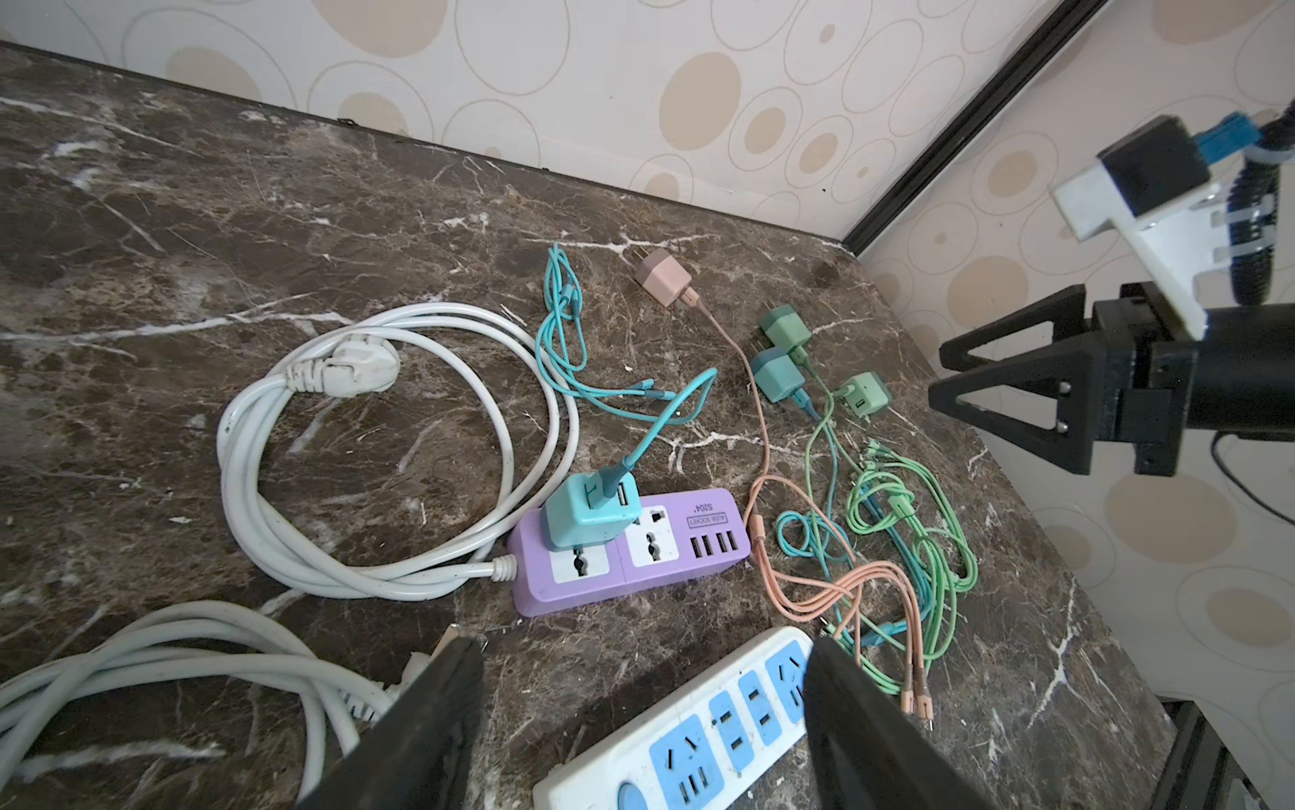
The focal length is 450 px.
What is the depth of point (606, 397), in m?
0.369
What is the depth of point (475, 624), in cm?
24.6
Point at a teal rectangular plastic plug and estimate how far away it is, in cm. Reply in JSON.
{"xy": [587, 518], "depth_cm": 22.3}
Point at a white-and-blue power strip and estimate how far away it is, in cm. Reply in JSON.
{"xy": [699, 746], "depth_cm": 23.8}
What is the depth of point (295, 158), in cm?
34.8
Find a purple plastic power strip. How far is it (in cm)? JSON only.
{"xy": [685, 538], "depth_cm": 29.7}
